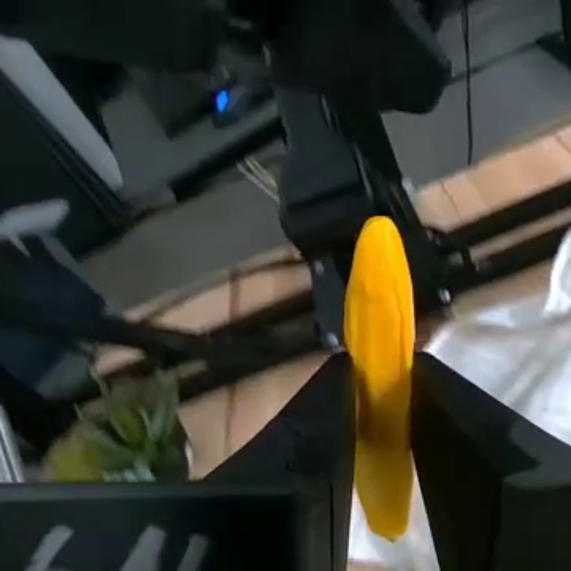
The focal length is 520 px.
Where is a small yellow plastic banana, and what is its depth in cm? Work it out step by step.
Location: (379, 325)
Edge pixels: (379, 218), (379, 533)
Size in the image = 533 − 218 = 315 px
Actual size ≈ 6.3 cm
Distance from the camera = focal length × actual size / size in the image = 520 × 6.3 / 315 = 10.4 cm
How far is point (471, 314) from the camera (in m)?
0.434
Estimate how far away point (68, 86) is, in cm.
303.1
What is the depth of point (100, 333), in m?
0.438
